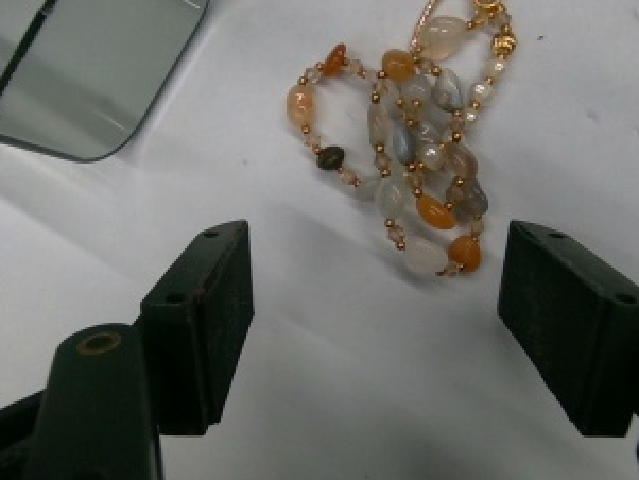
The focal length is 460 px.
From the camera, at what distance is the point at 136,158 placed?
127mm

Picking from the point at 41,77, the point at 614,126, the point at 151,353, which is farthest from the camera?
the point at 614,126

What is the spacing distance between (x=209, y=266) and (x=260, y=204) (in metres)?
0.049

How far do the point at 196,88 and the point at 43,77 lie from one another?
42 millimetres

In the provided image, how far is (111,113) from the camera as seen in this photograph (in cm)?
11.3

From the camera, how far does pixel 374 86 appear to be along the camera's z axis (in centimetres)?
11.0

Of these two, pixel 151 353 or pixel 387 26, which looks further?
pixel 387 26

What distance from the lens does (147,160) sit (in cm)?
12.7

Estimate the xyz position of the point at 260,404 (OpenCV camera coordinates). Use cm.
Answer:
(-1.6, 4.3, 12.2)

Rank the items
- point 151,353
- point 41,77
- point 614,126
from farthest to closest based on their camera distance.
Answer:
point 614,126, point 41,77, point 151,353

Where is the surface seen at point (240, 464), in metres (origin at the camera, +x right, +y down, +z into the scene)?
(-0.021, 0.059, 0.123)

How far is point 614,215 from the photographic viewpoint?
110mm

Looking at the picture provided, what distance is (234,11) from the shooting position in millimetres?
124

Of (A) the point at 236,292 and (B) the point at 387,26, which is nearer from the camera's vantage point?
(A) the point at 236,292

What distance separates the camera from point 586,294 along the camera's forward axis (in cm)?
6.8

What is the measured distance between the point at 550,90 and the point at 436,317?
0.064 metres

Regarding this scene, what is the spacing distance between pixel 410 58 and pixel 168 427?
93mm

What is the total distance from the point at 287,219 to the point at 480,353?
6.0cm

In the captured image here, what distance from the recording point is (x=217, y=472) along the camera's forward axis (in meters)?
0.124

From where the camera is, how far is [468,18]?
4.55 inches

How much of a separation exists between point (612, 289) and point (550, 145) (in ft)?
0.188

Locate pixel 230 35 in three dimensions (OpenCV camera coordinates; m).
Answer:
(-0.024, -0.055, 0.124)
